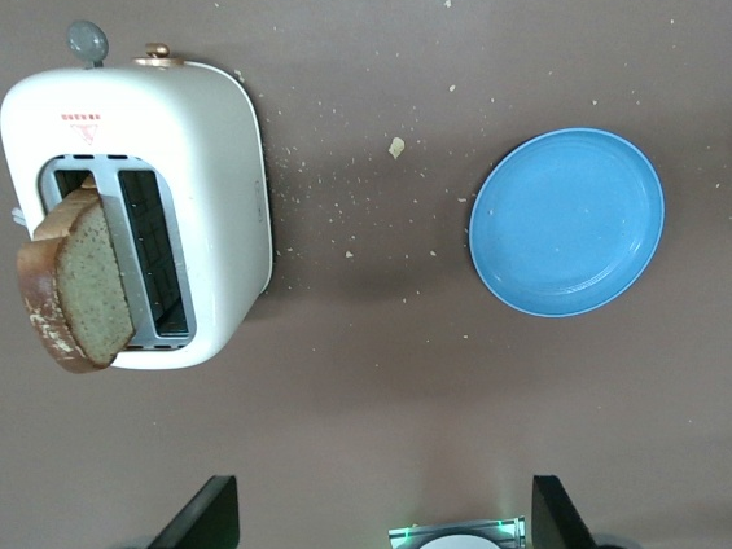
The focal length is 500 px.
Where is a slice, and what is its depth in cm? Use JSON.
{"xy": [68, 266], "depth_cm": 30.2}
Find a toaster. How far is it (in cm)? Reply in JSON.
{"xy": [160, 130], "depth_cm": 32.3}
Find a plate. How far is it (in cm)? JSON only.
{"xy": [568, 214], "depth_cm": 51.7}
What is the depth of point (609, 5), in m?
0.440
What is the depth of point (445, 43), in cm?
44.9
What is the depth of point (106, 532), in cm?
69.7
